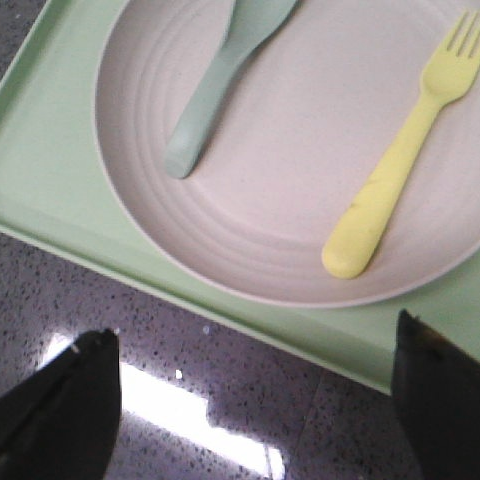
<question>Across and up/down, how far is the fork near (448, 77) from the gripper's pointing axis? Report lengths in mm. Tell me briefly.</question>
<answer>Move 104 mm right and 53 mm up.</answer>
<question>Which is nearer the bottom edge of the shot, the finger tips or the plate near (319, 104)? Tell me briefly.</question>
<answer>The finger tips are closer to the bottom edge than the plate near (319, 104).</answer>
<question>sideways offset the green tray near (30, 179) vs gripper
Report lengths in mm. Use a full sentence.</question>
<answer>Laterally, the green tray near (30, 179) lies away from the gripper tips by 126 mm left.</answer>
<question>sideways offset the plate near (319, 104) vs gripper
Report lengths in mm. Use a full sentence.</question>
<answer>Laterally, the plate near (319, 104) lies away from the gripper tips by 38 mm right.</answer>
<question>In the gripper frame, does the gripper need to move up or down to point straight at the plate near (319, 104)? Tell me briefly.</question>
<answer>It's up.</answer>
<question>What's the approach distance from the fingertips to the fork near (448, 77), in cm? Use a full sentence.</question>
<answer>The approach depth from the fingertips to the fork near (448, 77) is about 17.8 cm.</answer>
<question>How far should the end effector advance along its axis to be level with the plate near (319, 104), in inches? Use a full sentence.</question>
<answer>In the gripper's forward direction, the gap from the tips to the plate near (319, 104) measures 7.2 in.</answer>
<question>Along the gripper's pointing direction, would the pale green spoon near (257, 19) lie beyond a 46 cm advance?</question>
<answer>nope</answer>
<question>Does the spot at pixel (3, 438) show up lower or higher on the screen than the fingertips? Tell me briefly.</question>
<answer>In the picture, the spot at pixel (3, 438) appears lower than the fingertips.</answer>
